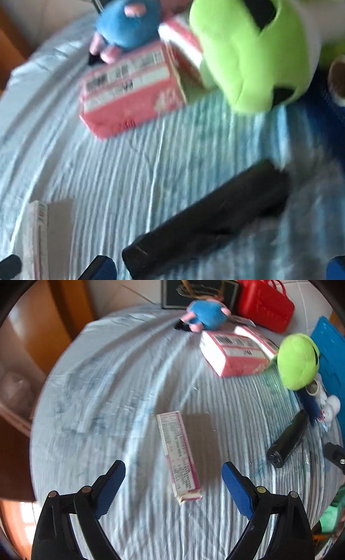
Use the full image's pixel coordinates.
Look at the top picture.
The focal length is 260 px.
### How far into the scene is the black roll at pixel [206, 217], counting from the camera in cm? Leave out the unit.
17.9

### How far from the camera would you say the spot at [58, 104] is in cm? Leave out the unit.
38.8

### Given the spot at [324, 276] and the spot at [278, 122], return the one closer to the camera.
spot at [324, 276]

